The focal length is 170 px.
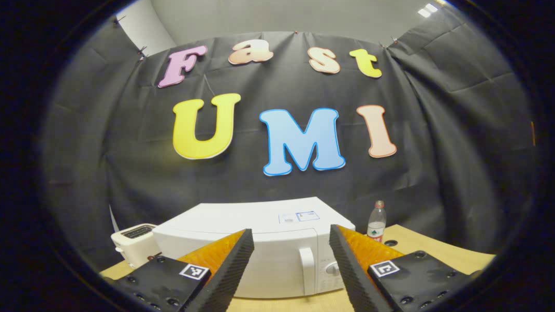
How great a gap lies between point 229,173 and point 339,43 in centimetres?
117.3

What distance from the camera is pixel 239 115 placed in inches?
27.59

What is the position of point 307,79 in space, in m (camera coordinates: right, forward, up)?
(0.149, 0.761, 0.446)

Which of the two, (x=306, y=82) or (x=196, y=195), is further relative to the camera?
(x=306, y=82)

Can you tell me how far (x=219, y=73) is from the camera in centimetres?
74.9

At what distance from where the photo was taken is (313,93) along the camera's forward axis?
74.6cm

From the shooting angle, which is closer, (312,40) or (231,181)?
(231,181)

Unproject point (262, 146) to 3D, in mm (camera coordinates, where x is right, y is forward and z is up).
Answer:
(-63, 678, 43)

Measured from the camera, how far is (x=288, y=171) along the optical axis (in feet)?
2.173

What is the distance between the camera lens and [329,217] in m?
0.325

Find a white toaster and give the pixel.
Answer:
[134, 241]

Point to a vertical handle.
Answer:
(307,277)

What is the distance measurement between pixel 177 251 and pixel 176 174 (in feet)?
1.566

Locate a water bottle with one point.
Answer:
(377, 221)

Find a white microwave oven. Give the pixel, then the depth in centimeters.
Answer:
[261,254], 24.5 centimeters

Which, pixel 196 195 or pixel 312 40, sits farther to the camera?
pixel 312 40

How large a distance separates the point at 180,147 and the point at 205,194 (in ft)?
0.848

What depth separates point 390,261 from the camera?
5.8 cm

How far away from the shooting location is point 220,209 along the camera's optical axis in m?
0.460

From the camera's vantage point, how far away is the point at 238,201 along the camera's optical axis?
0.638 m

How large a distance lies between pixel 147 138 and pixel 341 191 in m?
0.962
